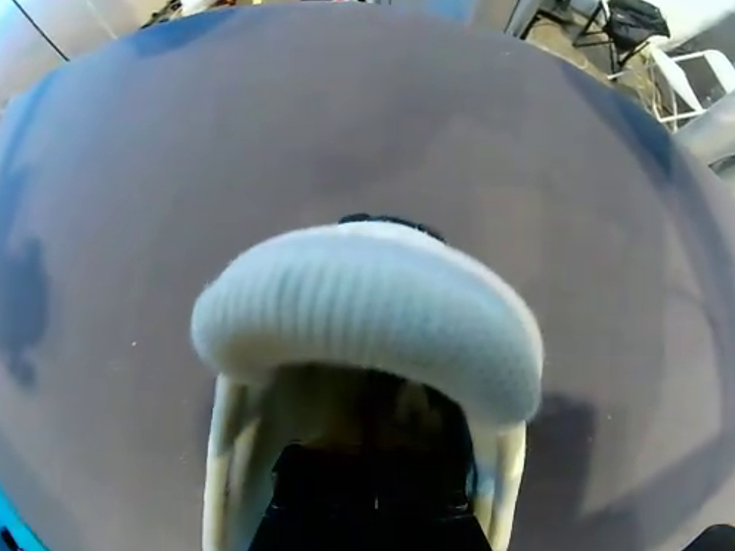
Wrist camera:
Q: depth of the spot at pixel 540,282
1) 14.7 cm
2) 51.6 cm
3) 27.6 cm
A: 1
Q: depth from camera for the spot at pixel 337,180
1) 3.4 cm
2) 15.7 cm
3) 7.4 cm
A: 2
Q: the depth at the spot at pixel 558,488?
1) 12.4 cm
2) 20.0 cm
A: 1
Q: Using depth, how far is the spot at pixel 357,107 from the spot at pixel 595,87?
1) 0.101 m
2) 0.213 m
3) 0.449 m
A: 2
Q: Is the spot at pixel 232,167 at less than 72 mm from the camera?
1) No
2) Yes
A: 1
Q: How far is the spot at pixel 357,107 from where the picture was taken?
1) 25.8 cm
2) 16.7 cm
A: 2
